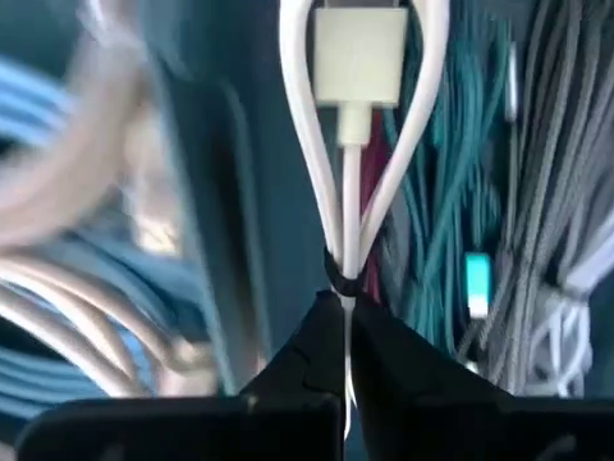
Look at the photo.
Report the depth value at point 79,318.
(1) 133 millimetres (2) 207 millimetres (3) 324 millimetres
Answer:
1
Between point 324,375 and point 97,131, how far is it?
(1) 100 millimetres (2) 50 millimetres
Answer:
1
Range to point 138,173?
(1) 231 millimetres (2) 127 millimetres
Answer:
2
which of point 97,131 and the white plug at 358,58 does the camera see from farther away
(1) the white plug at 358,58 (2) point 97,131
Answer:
2
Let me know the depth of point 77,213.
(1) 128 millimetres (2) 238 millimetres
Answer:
1
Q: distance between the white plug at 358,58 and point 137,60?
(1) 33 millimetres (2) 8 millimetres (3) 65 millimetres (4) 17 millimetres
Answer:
3
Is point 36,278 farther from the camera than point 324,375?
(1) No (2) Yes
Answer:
2
